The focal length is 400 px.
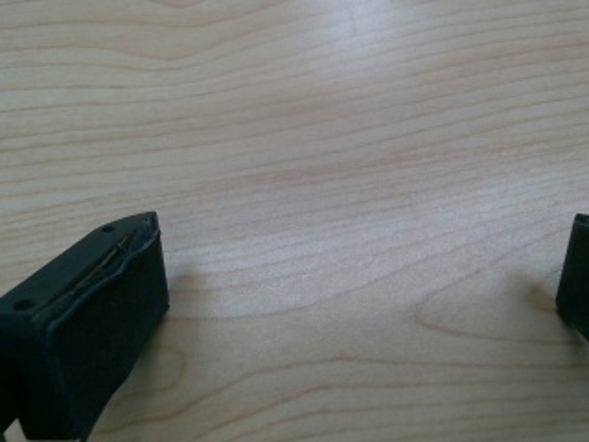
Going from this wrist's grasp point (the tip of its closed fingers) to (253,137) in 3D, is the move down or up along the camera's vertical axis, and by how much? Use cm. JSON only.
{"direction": "up", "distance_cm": 2.7}

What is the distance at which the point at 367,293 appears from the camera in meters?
0.10

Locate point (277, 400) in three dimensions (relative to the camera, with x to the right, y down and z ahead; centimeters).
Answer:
(-0.4, 4.1, 9.1)

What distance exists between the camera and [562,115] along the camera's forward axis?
11.6cm

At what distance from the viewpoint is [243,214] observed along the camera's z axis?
109mm

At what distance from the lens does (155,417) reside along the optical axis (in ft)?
0.30

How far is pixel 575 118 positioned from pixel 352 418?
107 mm

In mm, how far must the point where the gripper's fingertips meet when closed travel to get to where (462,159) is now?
37

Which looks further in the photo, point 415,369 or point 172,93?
point 172,93

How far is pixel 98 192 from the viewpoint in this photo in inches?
4.48

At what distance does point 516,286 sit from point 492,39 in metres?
0.08

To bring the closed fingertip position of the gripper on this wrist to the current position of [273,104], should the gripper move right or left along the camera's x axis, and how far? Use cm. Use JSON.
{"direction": "left", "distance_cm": 2.3}

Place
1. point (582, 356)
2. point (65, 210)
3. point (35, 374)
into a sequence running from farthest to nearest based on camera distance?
point (65, 210)
point (582, 356)
point (35, 374)

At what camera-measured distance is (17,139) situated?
4.81 inches

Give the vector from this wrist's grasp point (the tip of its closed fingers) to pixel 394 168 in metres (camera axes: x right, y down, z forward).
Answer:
(0.011, -0.017, 0.001)

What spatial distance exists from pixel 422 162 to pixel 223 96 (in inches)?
2.48

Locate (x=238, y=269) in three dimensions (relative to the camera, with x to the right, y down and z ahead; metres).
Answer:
(-0.014, 0.012, 0.103)

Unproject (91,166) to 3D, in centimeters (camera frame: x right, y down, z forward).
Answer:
(-5.7, -1.5, 11.7)

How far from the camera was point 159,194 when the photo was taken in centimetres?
11.3

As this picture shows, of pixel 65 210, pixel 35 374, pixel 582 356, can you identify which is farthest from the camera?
pixel 65 210

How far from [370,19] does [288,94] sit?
4.2 centimetres

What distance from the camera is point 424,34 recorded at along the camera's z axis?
0.13m

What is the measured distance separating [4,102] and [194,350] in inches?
3.88

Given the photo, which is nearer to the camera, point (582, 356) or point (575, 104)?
point (582, 356)

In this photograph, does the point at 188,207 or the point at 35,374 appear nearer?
the point at 35,374

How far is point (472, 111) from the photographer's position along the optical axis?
118 mm
